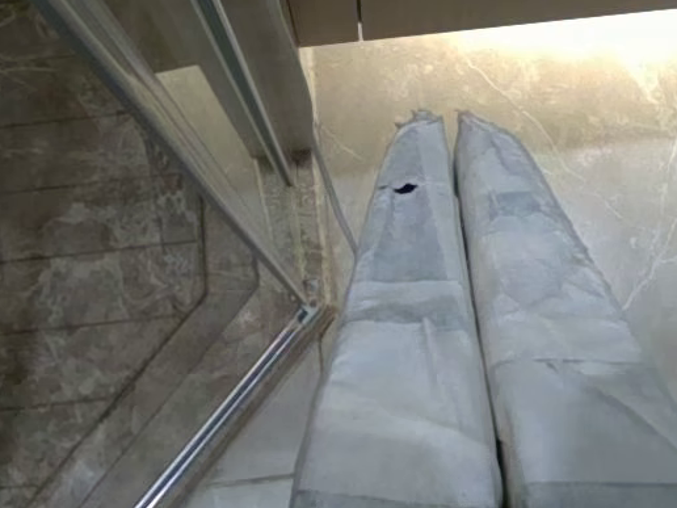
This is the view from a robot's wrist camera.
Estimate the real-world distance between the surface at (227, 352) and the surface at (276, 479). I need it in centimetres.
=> approx. 13.7 centimetres
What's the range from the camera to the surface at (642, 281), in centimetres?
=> approx. 89.8 centimetres
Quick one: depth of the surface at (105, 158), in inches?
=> approx. 36.4 inches
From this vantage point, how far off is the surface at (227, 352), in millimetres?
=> approx. 877 millimetres
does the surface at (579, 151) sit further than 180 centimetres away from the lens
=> no
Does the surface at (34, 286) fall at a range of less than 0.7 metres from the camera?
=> no
